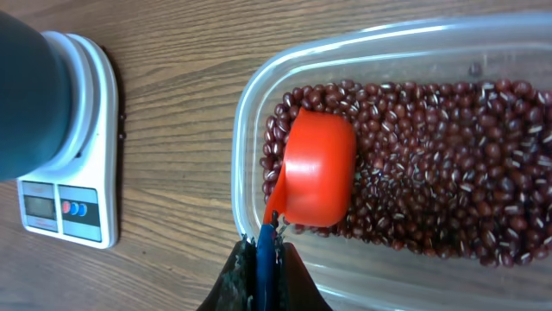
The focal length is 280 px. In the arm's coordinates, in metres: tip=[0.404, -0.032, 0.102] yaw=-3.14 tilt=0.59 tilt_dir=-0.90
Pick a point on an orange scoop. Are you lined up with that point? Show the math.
Orange scoop: at (318, 168)
Where the gripper would land: (313, 224)
Gap right in the image ≈ 0.004 m
Gap up in the image ≈ 0.029 m
Image right, in the arm's axes = (cos(yaw), sin(yaw)) = (cos(-3.14), sin(-3.14)) = (-1.000, -0.002)
Image up, in the arm's axes = (-sin(yaw), cos(yaw)) = (0.002, -1.000)
Move = gap right × image right + gap up × image up = 0.004 × (-1.000, -0.002) + 0.029 × (0.002, -1.000) = (-0.004, -0.029) m
Target = tip + move = (0.404, -0.032) + (-0.004, -0.029) = (0.400, -0.061) m
Distance to move = √((-0.004)² + (-0.029)²) = 0.029 m
Lined up (within 0.02 m)? 0.029 ≥ 0.02, so no
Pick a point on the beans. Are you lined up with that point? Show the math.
Beans: at (448, 174)
Where the gripper would land: (313, 224)
Gap right in the image ≈ 0.064 m
Gap up in the image ≈ 0.026 m
Image right, in the arm's axes = (cos(yaw), sin(yaw)) = (cos(-3.14), sin(-3.14)) = (-1.000, -0.002)
Image up, in the arm's axes = (-sin(yaw), cos(yaw)) = (0.002, -1.000)
Move = gap right × image right + gap up × image up = 0.064 × (-1.000, -0.002) + 0.026 × (0.002, -1.000) = (-0.064, -0.026) m
Target = tip + move = (0.404, -0.032) + (-0.064, -0.026) = (0.340, -0.058) m
Distance to move = √((-0.064)² + (-0.026)²) = 0.069 m
Lined up (within 0.02 m)? 0.069 ≥ 0.02, so no
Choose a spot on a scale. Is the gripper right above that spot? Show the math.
Scale: at (87, 130)
Where the gripper would land: (313, 224)
Gap right in the image ≈ -0.230 m
Gap up in the image ≈ 0.060 m
Image right, in the arm's axes = (cos(yaw), sin(yaw)) = (cos(-3.14), sin(-3.14)) = (-1.000, -0.002)
Image up, in the arm's axes = (-sin(yaw), cos(yaw)) = (0.002, -1.000)
Move = gap right × image right + gap up × image up = -0.230 × (-1.000, -0.002) + 0.060 × (0.002, -1.000) = (0.230, -0.060) m
Target = tip + move = (0.404, -0.032) + (0.230, -0.060) = (0.634, -0.092) m
Distance to move = √(0.230² + (-0.060)²) = 0.238 m
Lined up (within 0.02 m)? 0.238 ≥ 0.02, so no
